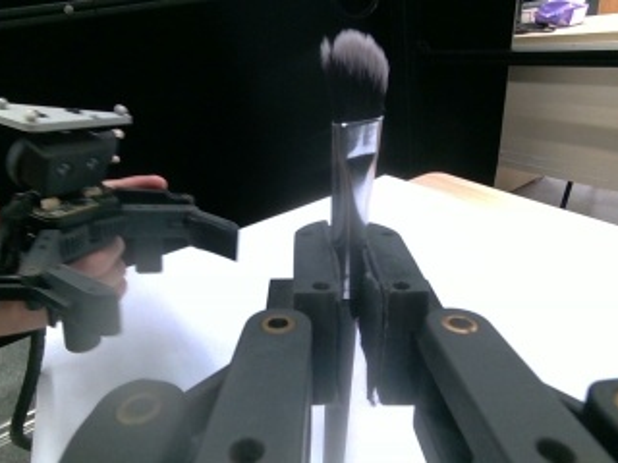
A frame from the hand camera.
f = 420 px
the surface at (269, 161)-the surface at (508, 105) closer to camera ... The surface at (269, 161)
depth of the surface at (605, 97) ... 4.3 ft
measured depth of the surface at (194, 155) ... 3.8 ft
spatial distance the surface at (311, 271) to the surface at (271, 176) ... 4.0 ft
depth reading for the surface at (95, 20) ... 3.2 ft
the surface at (271, 176)-the surface at (311, 271) closer to camera ... The surface at (311, 271)
